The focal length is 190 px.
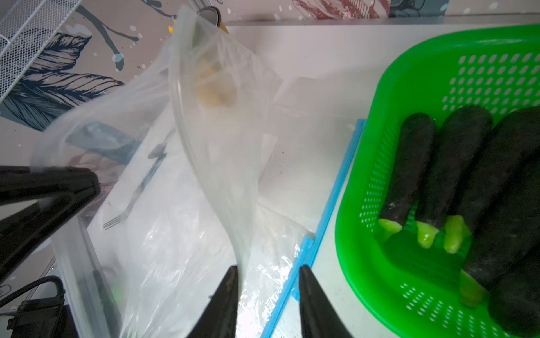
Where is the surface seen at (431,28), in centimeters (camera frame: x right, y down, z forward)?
(26.8, -21.2, 31.0)

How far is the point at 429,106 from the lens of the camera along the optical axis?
0.243 metres

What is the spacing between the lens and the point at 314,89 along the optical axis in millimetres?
366

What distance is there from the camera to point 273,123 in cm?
38.0

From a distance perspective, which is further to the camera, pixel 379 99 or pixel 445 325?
pixel 379 99

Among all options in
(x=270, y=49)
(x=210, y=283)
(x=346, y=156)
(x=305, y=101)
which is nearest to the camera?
(x=346, y=156)

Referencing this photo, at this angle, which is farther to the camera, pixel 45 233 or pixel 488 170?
pixel 488 170

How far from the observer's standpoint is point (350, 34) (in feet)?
1.236

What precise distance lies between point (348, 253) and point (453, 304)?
0.122 metres

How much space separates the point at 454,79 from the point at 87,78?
74.7 cm

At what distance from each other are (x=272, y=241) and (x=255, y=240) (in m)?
0.032

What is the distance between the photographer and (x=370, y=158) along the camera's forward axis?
194 mm

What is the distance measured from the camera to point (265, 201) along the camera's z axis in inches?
12.91

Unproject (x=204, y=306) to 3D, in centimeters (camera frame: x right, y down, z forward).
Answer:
(-10.6, 21.5, 31.4)

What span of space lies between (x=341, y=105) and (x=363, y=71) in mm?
72

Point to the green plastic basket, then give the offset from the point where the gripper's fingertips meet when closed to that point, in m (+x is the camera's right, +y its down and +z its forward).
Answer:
(359, 181), offset (0.091, -0.037, 0.094)

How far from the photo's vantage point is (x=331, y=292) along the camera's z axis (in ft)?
0.802

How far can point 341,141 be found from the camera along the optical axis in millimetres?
307
